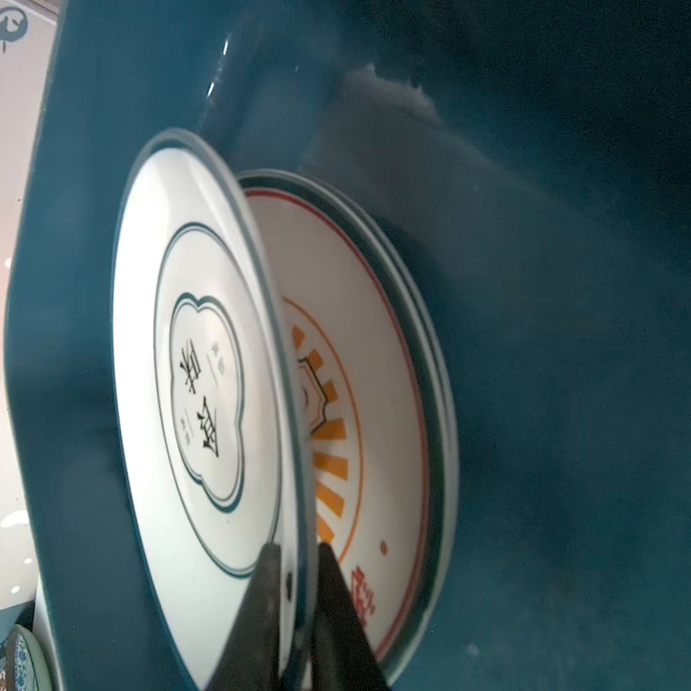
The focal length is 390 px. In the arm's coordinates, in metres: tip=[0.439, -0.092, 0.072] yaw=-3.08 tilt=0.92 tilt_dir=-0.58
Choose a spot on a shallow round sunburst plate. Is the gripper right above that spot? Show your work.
Shallow round sunburst plate: pixel (365, 493)
Spot straight below the gripper: (351, 530)
Gap right in the image ≈ 0.005 m
Gap up in the image ≈ 0.011 m
Image right, in the arm's axes = (cos(yaw), sin(yaw)) = (cos(-3.08), sin(-3.08)) = (-0.998, -0.062)
Image up, in the arm's axes = (-sin(yaw), cos(yaw)) = (0.062, -0.998)
Move = gap right · image right + gap up · image up = 0.005 · (-0.998, -0.062) + 0.011 · (0.062, -0.998) = (-0.004, -0.011) m
Goal = tip + move = (0.439, -0.092) + (-0.004, -0.011) = (0.435, -0.103) m
Distance to move = √((-0.004)² + (-0.011)²) = 0.012 m
Lined up (within 0.02 m)? 0.012 < 0.02, so yes
